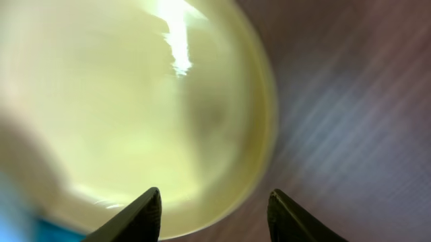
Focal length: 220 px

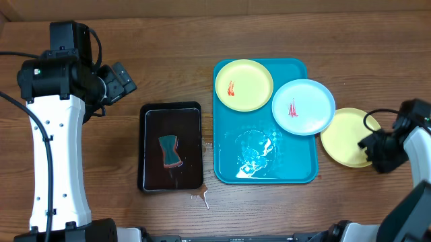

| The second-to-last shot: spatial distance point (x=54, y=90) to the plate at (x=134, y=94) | 2.0 in. |
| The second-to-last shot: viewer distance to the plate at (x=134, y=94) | 5.2 in. |
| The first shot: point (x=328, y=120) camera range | 5.2 in. |
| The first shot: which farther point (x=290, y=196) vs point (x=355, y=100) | Point (x=290, y=196). |
